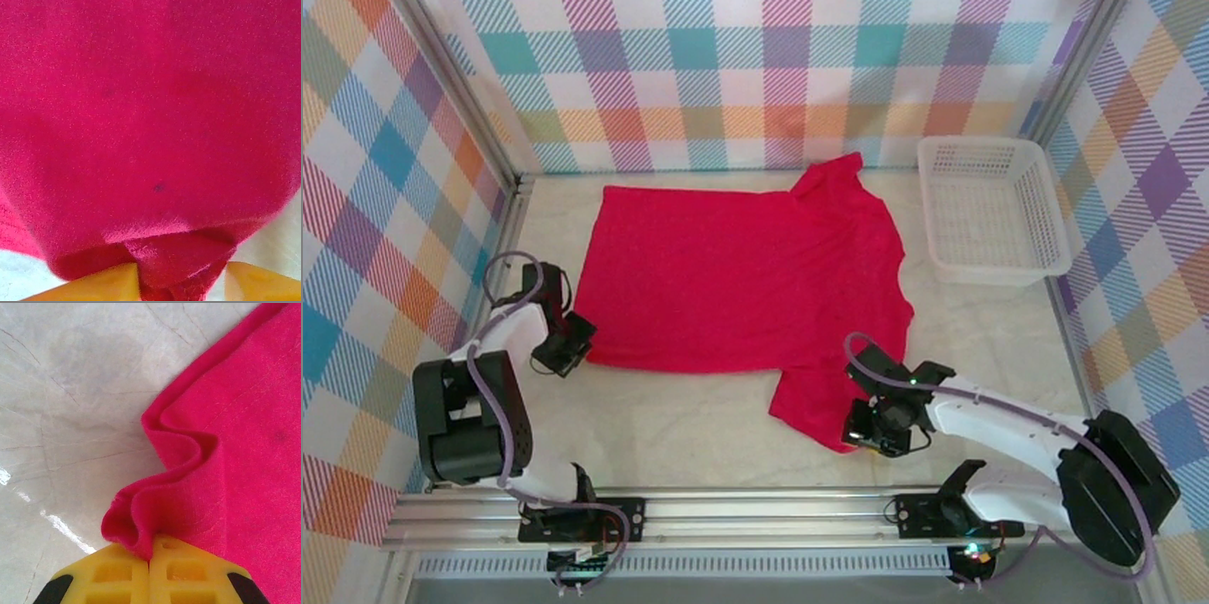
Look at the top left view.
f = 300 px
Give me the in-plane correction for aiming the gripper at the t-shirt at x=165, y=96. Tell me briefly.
0.2 in left and 2.2 in up in the tool frame.
